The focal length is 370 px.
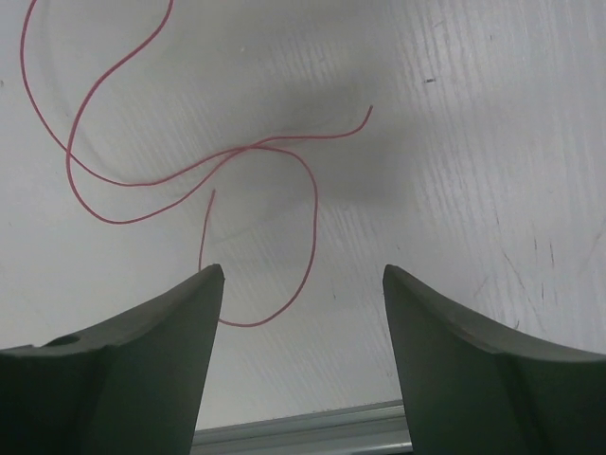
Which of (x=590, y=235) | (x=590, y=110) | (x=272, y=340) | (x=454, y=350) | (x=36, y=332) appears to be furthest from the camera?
(x=36, y=332)

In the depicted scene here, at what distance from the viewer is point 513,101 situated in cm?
15.6

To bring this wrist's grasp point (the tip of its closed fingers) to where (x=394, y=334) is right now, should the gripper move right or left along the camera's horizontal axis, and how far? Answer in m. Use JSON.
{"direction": "right", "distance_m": 0.034}

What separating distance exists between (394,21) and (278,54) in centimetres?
5.1

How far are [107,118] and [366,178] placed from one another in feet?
0.446

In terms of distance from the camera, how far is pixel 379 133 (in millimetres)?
171

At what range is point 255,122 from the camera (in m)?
0.177

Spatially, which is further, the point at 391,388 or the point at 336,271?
the point at 391,388

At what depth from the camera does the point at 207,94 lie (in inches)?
6.91

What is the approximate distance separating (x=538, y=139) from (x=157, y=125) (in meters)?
0.179

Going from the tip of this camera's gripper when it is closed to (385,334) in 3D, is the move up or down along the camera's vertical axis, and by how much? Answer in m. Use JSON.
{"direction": "down", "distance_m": 0.042}

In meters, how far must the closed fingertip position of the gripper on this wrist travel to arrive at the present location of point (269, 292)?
0.073

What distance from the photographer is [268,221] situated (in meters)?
0.198

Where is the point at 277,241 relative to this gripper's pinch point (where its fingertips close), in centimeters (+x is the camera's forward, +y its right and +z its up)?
(5.3, -1.3, 1.3)

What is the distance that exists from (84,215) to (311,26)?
0.164 meters

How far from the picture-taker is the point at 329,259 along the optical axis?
20.2 cm

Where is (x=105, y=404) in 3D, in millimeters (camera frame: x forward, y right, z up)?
(63, -34, -30)

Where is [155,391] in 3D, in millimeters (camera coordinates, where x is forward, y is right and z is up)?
(84, -34, -36)

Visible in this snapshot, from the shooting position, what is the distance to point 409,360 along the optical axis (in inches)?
4.53

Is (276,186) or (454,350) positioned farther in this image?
(276,186)

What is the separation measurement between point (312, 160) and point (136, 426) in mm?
135

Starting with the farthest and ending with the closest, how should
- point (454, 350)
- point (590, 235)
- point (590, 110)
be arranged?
point (590, 235) → point (590, 110) → point (454, 350)

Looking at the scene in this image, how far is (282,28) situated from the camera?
159mm

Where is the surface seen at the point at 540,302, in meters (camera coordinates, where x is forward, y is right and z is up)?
(0.193, 0.125, -0.037)

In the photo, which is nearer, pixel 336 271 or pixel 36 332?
pixel 336 271

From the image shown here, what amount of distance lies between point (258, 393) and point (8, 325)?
0.189 meters

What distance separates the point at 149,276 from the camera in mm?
227
